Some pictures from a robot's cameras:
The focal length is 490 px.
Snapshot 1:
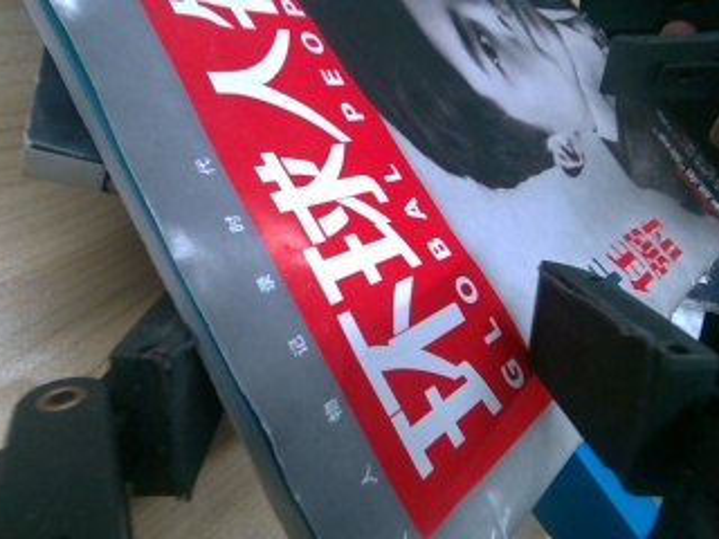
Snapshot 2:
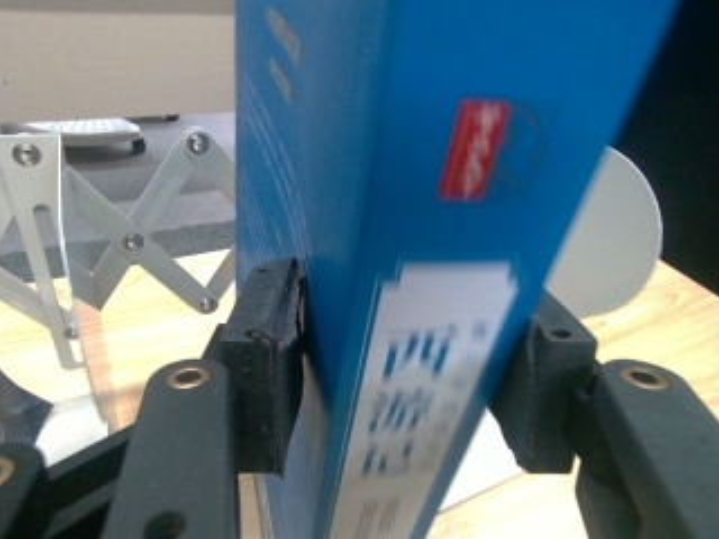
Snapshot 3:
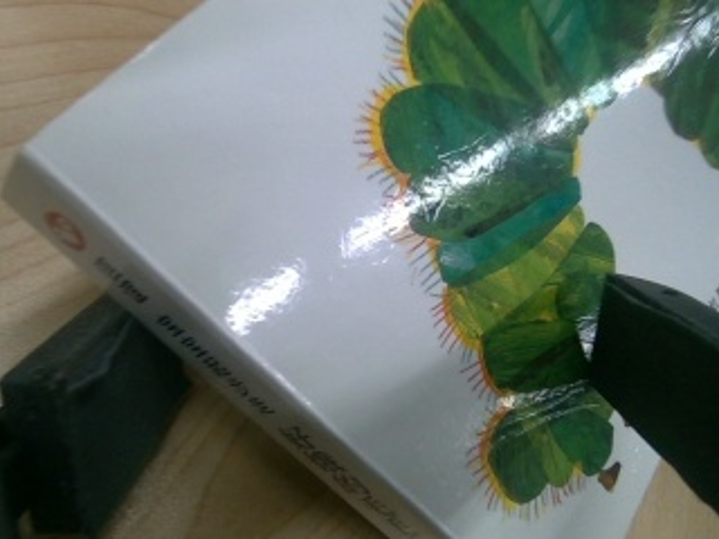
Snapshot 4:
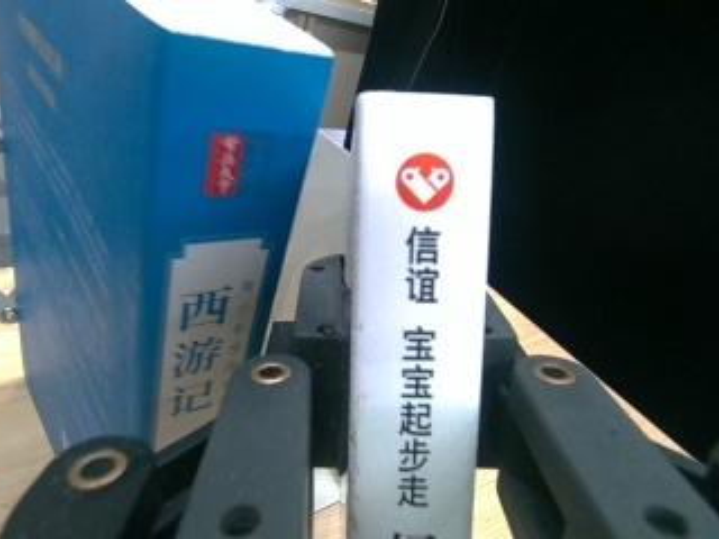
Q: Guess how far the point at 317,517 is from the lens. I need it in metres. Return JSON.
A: {"result_m": 0.264}
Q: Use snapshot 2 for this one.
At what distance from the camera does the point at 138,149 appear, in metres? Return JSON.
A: {"result_m": 1.802}
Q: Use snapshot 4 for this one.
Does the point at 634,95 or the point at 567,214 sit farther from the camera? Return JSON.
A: {"result": "point at 567,214"}
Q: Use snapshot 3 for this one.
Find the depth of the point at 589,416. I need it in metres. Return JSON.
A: {"result_m": 0.098}
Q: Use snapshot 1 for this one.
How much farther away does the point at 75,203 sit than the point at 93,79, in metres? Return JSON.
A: {"result_m": 0.056}
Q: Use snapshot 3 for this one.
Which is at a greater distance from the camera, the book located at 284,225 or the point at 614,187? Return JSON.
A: {"result": "point at 614,187"}
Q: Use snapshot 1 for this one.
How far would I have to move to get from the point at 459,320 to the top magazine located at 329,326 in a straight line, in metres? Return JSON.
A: {"result_m": 0.029}
